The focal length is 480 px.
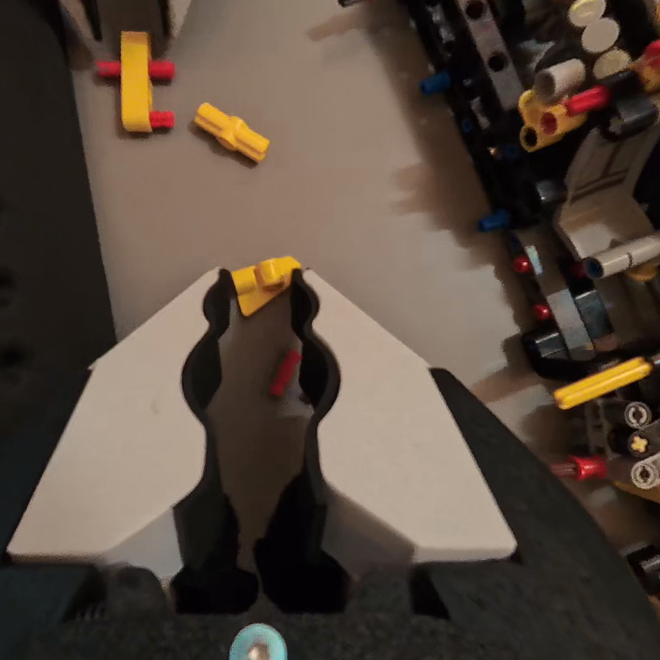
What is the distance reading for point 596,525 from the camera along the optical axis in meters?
0.073

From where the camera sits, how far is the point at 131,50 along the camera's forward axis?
0.140 m

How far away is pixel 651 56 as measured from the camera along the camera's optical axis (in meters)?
0.109

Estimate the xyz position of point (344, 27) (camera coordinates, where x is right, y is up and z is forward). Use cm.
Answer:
(0.2, 10.1, 16.1)

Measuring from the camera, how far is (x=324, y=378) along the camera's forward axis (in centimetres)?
10.1

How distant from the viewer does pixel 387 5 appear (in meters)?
0.164

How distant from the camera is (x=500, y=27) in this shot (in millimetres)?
155

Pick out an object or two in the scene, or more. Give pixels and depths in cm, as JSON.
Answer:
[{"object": "loose yellow connector", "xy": [231, 140], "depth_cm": 14.6}]

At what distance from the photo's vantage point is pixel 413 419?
0.086 metres

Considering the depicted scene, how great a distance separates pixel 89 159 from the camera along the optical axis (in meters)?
0.145

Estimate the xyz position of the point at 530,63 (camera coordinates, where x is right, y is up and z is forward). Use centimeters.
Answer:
(6.0, 8.5, 16.2)
